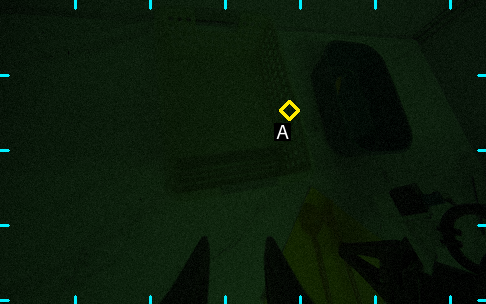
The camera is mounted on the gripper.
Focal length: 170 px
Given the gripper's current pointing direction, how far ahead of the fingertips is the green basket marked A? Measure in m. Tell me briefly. 0.232 metres in the pointing direction.
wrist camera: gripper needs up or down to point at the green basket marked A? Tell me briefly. Up.
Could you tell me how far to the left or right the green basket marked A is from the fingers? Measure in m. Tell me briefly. It comes to 0.092 metres to the right.
